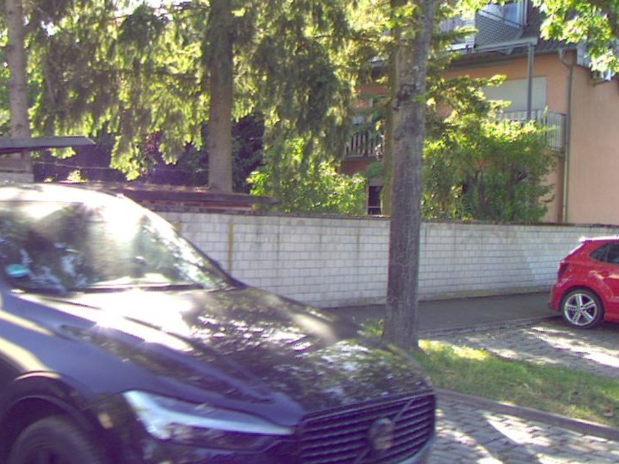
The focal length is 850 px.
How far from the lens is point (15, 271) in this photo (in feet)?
12.6

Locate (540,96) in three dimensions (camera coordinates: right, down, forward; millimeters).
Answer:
(6846, -4019, 28283)

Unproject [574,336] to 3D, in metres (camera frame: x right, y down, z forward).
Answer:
(3.47, 1.37, 12.54)

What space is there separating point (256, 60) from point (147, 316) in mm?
8924

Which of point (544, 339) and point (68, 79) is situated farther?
point (68, 79)

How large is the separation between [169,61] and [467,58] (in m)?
17.4

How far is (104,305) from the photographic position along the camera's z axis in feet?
11.6

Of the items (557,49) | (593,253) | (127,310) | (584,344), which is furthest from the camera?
(557,49)

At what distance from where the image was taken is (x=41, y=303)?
11.4ft

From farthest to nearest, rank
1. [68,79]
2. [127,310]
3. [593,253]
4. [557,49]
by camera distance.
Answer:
1. [557,49]
2. [593,253]
3. [68,79]
4. [127,310]

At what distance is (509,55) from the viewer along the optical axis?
1133 inches

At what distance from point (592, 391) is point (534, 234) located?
1116 centimetres

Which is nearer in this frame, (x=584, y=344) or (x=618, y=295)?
(x=584, y=344)

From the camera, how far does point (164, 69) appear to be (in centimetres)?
1340

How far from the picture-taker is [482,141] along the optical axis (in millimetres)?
19039

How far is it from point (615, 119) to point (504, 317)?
18107 millimetres

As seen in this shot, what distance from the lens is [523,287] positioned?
18.6 m

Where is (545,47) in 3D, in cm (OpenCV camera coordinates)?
(683, -536, 2767)

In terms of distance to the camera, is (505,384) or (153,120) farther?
(153,120)

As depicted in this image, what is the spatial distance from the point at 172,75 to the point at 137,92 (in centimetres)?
66

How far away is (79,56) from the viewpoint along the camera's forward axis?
13044 millimetres

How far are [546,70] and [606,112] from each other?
2.63m

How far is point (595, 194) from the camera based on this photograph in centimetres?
2880
